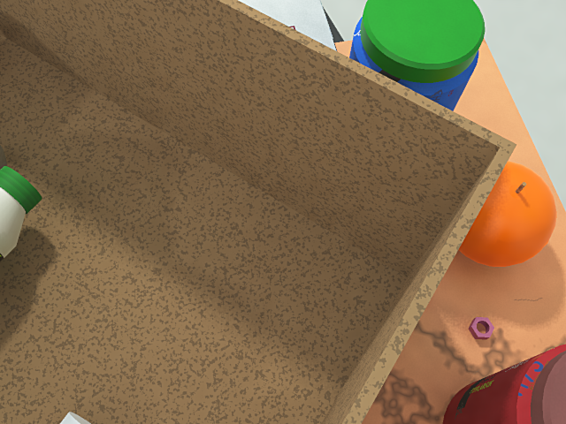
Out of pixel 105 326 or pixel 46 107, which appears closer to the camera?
pixel 105 326

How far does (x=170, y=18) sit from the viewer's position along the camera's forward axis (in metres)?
0.288

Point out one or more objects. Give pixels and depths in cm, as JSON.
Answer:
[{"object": "nut", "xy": [486, 325], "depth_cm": 36.2}]

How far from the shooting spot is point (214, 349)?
353 mm

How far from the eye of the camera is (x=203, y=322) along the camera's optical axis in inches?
14.15

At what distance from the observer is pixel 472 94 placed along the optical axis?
0.442 m

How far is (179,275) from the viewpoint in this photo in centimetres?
37.2

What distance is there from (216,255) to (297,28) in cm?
16.3

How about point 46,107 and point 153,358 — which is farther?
point 46,107

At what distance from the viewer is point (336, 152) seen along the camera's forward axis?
0.299 meters

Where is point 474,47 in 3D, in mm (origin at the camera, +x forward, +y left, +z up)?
(289, -99, 85)

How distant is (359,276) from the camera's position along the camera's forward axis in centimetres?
37.4

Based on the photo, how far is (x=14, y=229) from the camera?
337 millimetres

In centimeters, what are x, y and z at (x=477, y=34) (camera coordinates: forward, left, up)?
(29.2, -10.1, 9.2)

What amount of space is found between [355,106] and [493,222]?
132 millimetres

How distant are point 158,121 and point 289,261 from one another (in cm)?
14.0

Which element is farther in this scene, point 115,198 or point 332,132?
point 115,198

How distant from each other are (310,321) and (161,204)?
132 millimetres
